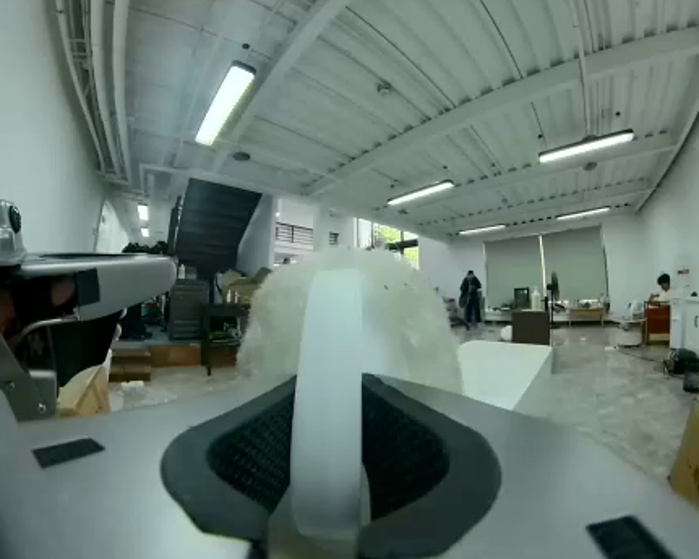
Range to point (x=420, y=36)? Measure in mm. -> 1300 mm
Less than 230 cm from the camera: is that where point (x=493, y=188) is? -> no
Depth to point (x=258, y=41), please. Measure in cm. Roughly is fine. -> 128 cm
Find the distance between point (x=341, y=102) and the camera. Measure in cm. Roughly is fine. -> 209 cm
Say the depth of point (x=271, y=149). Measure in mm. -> 2931 mm
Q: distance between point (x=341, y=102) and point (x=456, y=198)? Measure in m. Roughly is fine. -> 3.24 m
